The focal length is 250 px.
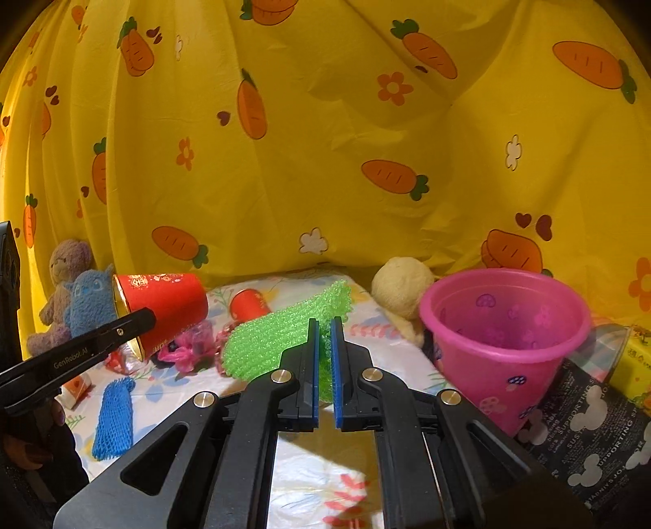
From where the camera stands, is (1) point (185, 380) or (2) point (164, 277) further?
(1) point (185, 380)

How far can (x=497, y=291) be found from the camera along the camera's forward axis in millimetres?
348

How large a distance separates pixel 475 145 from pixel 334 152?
1.107ft

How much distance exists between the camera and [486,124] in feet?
1.281

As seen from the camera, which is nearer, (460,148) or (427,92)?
(427,92)

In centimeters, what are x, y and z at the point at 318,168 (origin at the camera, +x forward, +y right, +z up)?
(53.8, -1.0, 22.0)

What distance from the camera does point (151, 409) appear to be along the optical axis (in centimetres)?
25.7

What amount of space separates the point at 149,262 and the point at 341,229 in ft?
1.609

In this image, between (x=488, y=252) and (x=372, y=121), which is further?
(x=372, y=121)

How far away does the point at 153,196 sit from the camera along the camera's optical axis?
0.515m

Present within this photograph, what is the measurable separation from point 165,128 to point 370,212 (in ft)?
1.858

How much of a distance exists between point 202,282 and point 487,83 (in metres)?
0.837

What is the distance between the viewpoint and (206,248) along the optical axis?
0.588m

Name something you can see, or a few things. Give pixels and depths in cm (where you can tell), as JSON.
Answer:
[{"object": "pink bucket", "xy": [505, 346]}, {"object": "table", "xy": [407, 346], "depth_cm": 33.2}, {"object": "green foam net", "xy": [281, 324]}]

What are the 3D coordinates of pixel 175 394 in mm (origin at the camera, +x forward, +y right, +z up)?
(291, -219, -191)

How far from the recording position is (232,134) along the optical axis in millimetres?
418

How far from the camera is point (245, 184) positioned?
1.528 feet

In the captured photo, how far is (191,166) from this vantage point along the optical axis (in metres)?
0.496
